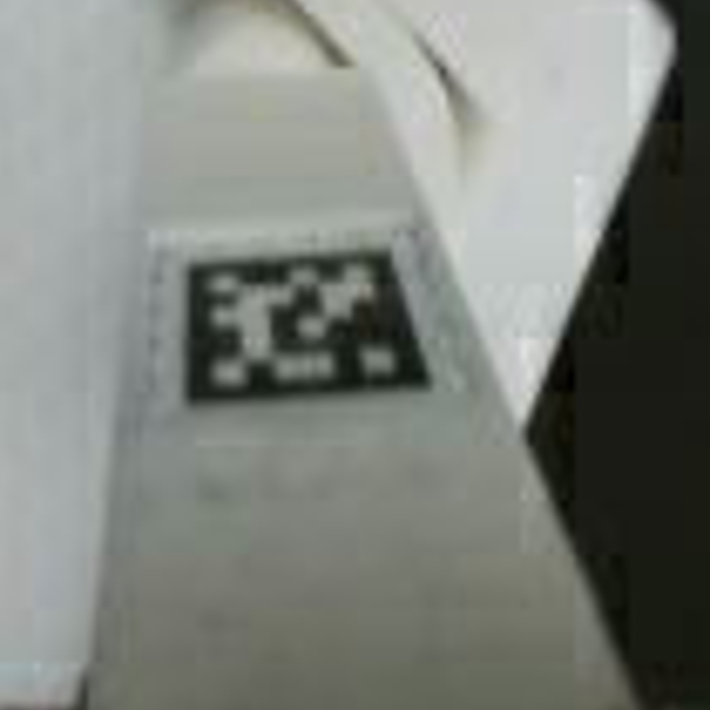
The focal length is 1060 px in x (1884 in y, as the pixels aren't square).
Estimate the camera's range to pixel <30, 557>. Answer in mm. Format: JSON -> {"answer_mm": 193}
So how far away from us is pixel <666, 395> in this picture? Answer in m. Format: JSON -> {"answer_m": 0.203}
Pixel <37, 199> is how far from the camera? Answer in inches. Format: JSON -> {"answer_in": 7.1}
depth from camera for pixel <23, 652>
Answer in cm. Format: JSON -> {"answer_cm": 19.6}
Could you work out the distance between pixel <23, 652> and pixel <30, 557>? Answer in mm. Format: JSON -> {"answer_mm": 11}
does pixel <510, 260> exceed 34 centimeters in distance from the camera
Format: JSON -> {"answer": false}
